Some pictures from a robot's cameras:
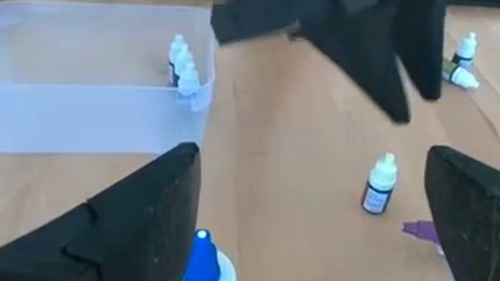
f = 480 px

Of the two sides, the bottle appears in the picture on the right.
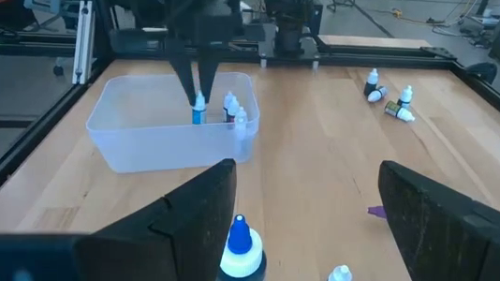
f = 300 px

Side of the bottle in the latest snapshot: right.
